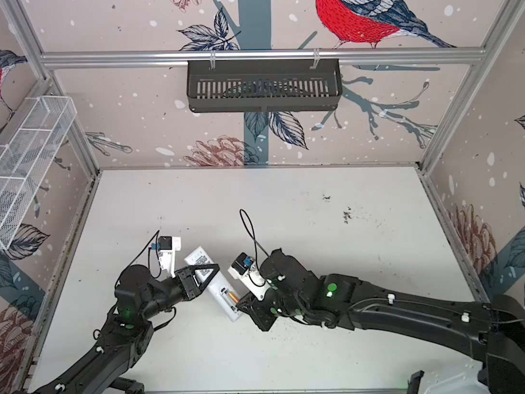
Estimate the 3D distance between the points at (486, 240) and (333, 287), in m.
0.648
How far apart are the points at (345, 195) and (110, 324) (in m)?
0.817
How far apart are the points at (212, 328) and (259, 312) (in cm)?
26.1
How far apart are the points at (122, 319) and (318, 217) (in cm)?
66.4
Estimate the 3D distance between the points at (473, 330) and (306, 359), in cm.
46.7
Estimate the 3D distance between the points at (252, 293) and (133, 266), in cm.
23.8
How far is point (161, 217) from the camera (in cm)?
111.8
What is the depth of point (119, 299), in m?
0.641
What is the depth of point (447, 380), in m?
0.572
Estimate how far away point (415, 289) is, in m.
0.942
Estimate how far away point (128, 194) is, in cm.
118.8
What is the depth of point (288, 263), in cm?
59.1
